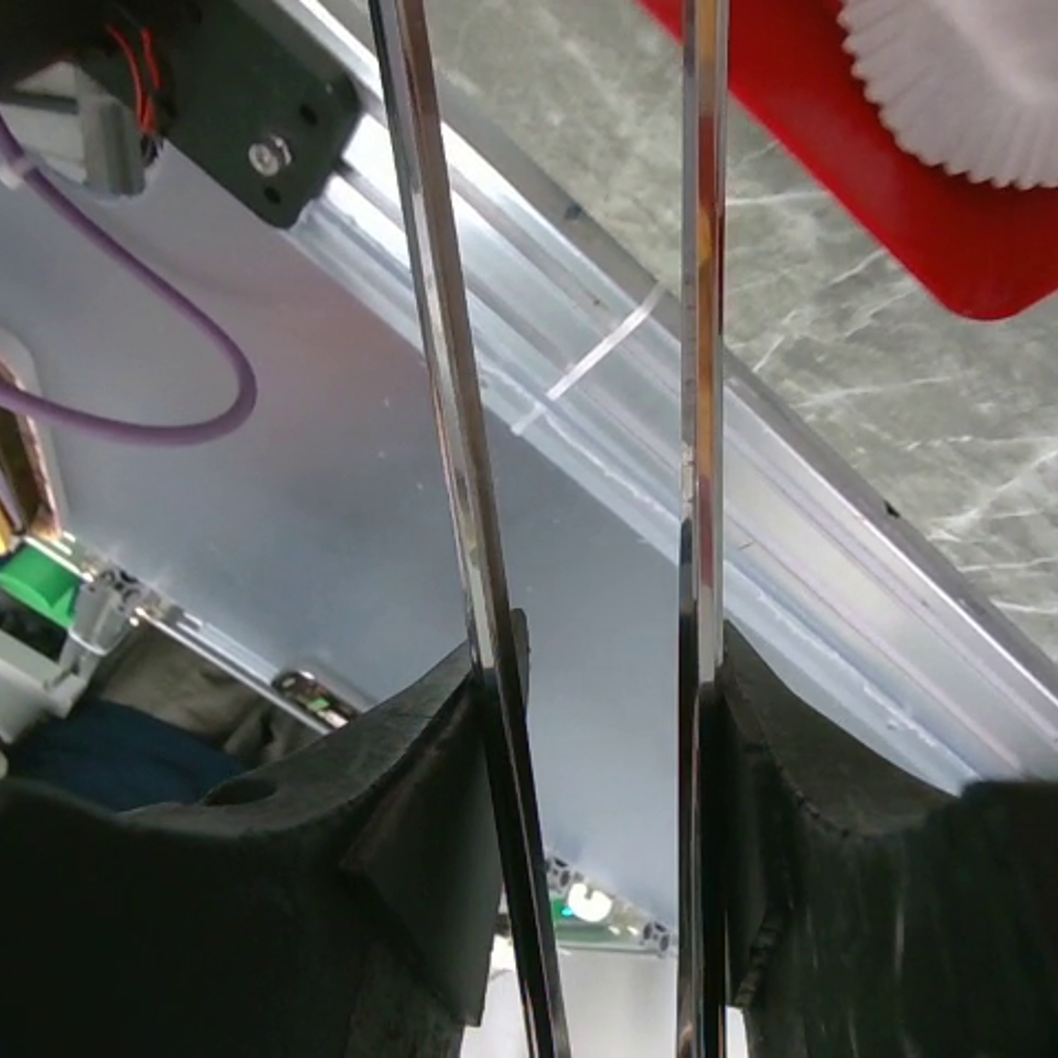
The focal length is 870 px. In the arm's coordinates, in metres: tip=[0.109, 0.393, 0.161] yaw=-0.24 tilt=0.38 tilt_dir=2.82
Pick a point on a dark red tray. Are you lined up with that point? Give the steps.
Dark red tray: pixel (990, 252)
Going straight down, the gripper lands at: (821, 222)
Error right in the image: about 0.044 m
Error up in the image: about 0.027 m (measured parallel to the ground, though from here the point appears below the landing spot)
Image right, in the arm's axes = (cos(yaw), sin(yaw)) = (cos(-0.24), sin(-0.24)) = (0.971, -0.238)
Image up, in the arm's axes = (-sin(yaw), cos(yaw)) = (0.238, 0.971)
Move = error right * image right + error up * image up = 0.044 * (0.971, -0.238) + 0.027 * (0.238, 0.971) = (0.049, 0.016) m
Goal = tip + move = (0.109, 0.393) + (0.049, 0.016) = (0.158, 0.409) m
Length of the move = sqrt(0.049^2 + 0.016^2) = 0.052 m
Lined up (within 0.02 m)? 0.052 >= 0.02, so no
